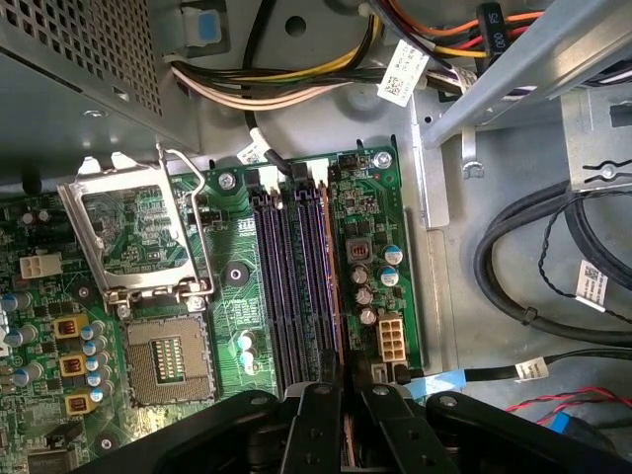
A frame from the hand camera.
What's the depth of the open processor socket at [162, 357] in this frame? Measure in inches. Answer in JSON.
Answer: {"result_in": 7.3}
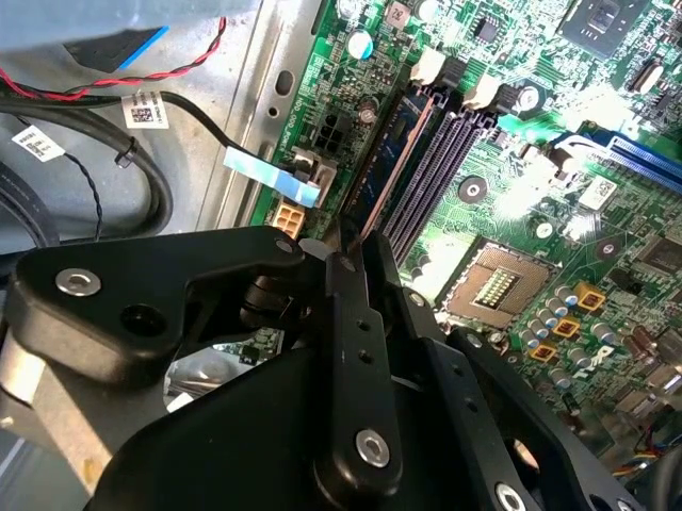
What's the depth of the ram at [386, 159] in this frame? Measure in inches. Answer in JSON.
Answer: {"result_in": 5.7}
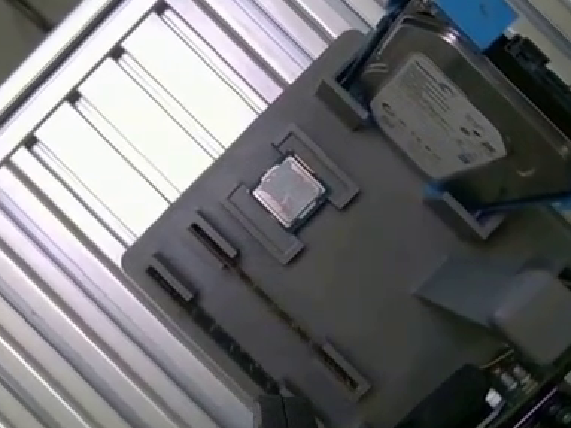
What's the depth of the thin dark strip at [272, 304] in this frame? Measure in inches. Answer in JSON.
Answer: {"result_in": 14.1}
